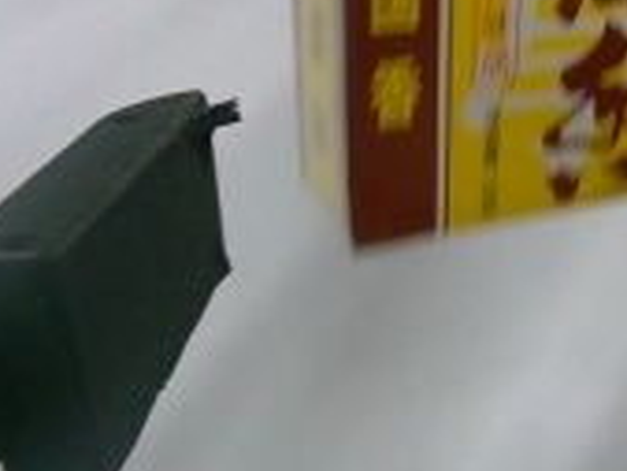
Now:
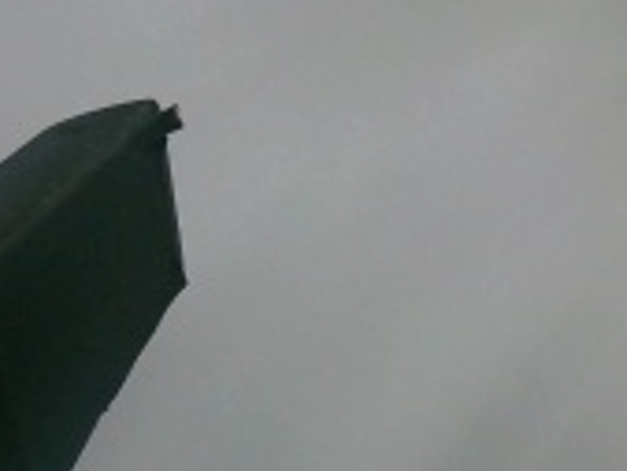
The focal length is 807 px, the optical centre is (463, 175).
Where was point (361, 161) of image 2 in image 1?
hidden
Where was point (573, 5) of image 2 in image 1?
hidden
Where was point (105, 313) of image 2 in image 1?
on the gripper
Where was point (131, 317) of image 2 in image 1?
on the gripper
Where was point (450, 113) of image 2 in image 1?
[242, 201]
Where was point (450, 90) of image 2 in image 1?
[245, 173]
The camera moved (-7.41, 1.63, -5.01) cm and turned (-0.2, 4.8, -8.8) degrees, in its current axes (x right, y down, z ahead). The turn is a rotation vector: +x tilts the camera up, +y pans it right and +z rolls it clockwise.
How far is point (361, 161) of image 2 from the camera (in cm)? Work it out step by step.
Same point in image 1: hidden, so can't triangulate
Depth by eye ≈ 24.3 cm
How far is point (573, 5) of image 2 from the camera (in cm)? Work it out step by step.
Same point in image 1: hidden, so can't triangulate
Depth by eye ≈ 30.9 cm
